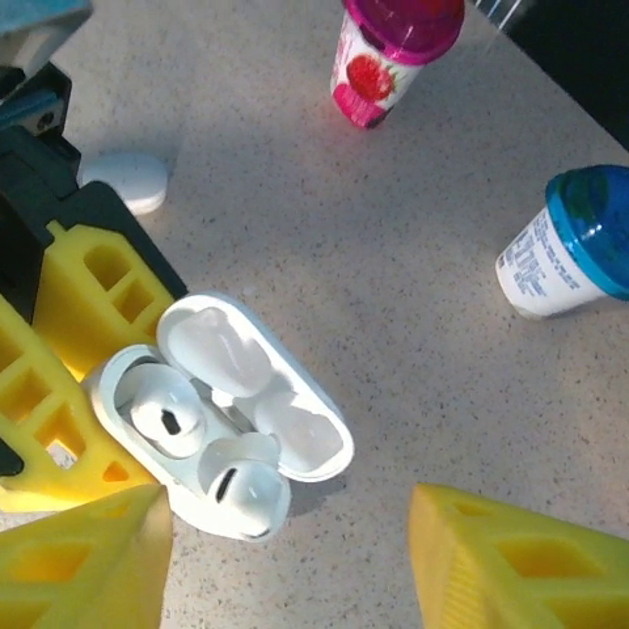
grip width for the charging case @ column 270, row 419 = 4 cm
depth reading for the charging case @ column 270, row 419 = 13 cm
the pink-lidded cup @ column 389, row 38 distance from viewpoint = 36 cm
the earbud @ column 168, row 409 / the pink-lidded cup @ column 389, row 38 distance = 35 cm
